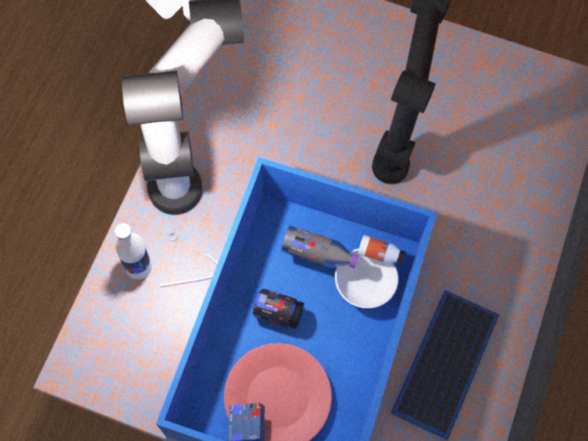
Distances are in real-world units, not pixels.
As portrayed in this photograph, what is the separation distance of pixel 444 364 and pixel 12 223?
153.4cm

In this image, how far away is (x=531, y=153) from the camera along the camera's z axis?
2198 mm

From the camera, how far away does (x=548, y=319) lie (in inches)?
77.89

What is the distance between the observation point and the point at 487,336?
6.635ft

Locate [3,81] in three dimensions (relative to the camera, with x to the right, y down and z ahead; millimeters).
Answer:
(-966, -463, 3081)

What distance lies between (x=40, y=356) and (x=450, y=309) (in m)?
1.323

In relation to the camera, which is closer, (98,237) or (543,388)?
(543,388)

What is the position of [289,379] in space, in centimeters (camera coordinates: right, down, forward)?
(-1.0, 34.1, 198.8)

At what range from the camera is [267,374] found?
1991 mm

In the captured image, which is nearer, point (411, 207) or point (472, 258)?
point (411, 207)

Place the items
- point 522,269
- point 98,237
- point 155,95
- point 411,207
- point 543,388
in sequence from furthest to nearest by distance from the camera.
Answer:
1. point 98,237
2. point 522,269
3. point 411,207
4. point 543,388
5. point 155,95

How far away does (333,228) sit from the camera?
2.118 metres

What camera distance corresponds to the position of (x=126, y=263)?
1971 mm

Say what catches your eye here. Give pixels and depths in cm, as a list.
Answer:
- bottle [132,253]: 192.9 cm
- jar [278,309]: 198.0 cm

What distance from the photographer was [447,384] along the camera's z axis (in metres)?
1.979

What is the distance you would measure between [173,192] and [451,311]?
670 mm

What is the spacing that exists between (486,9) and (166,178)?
1.665m

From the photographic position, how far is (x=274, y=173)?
6.625ft
